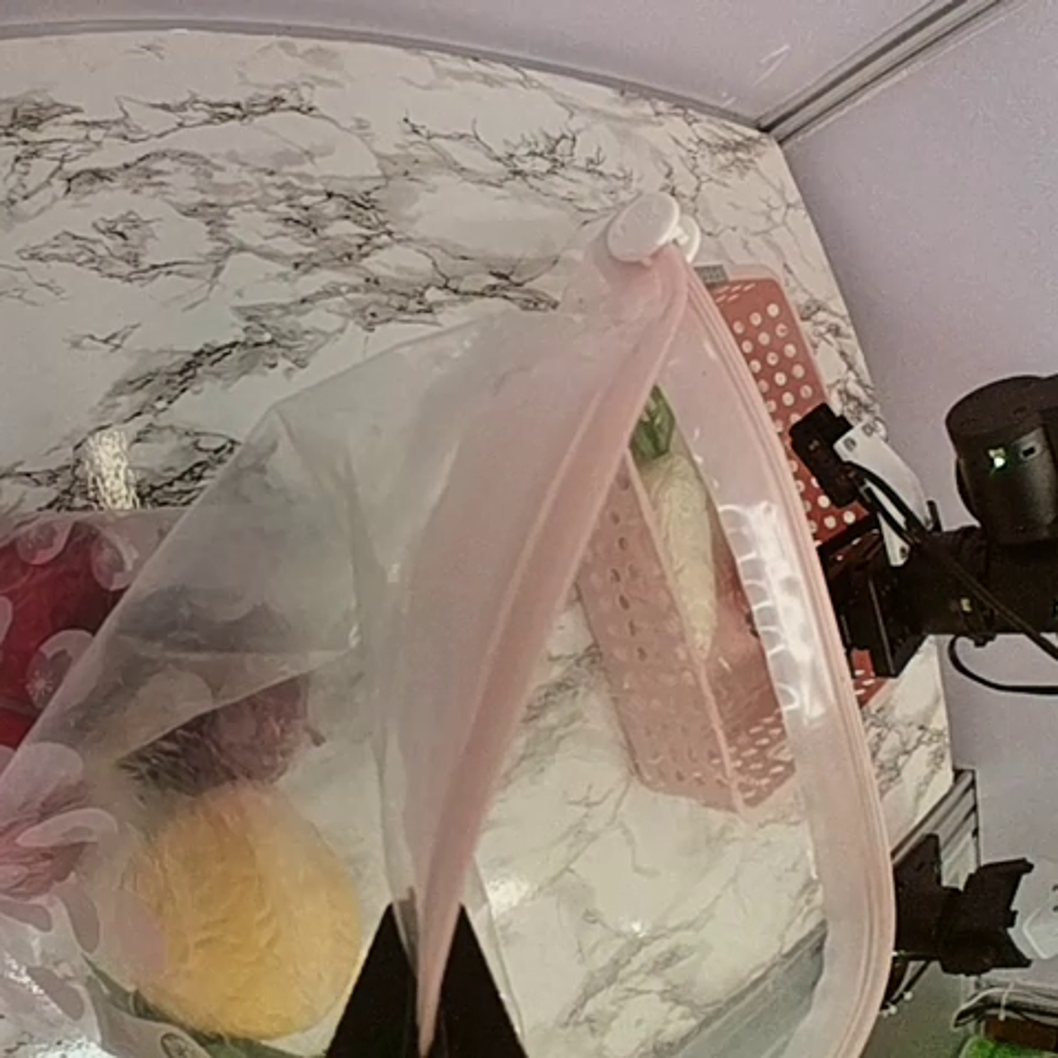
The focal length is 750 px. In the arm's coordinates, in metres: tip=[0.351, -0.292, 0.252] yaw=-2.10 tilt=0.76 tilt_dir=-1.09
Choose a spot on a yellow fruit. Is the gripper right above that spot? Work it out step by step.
Yellow fruit: pixel (245, 891)
Going straight down, the gripper lands at: (238, 809)
Offset right in the picture ≈ -0.001 m
Offset up in the picture ≈ -0.022 m
Picture right, in the arm's axes = (cos(yaw), sin(yaw)) = (cos(-2.10), sin(-2.10)) = (-0.505, -0.863)
Picture up, in the arm's axes = (-sin(yaw), cos(yaw)) = (0.863, -0.505)
Move = offset right × picture right + offset up × picture up = -0.001 × (-0.505, -0.863) + (-0.022) × (0.863, -0.505) = (-0.018, 0.012) m
Target = tip + move = (0.351, -0.292) + (-0.018, 0.012) = (0.333, -0.280) m
Length of the move = √((-0.018)² + 0.012²) = 0.022 m
Lined up (within 0.02 m)? 0.022 ≥ 0.02, so no
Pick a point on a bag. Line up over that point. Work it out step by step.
Bag: pixel (177, 860)
Going straight down, the gripper lands at: (238, 809)
Offset right in the picture ≈ -0.018 m
Offset up in the picture ≈ -0.014 m
Picture right, in the arm's axes = (cos(yaw), sin(yaw)) = (cos(-2.10), sin(-2.10)) = (-0.505, -0.863)
Picture up, in the arm's axes = (-sin(yaw), cos(yaw)) = (0.863, -0.505)
Move = offset right × picture right + offset up × picture up = -0.018 × (-0.505, -0.863) + (-0.014) × (0.863, -0.505) = (-0.003, 0.023) m
Target = tip + move = (0.351, -0.292) + (-0.003, 0.023) = (0.348, -0.269) m
Length of the move = √((-0.003)² + 0.023²) = 0.023 m
Lined up already (within 0.02 m)? 0.023 ≥ 0.02, so no
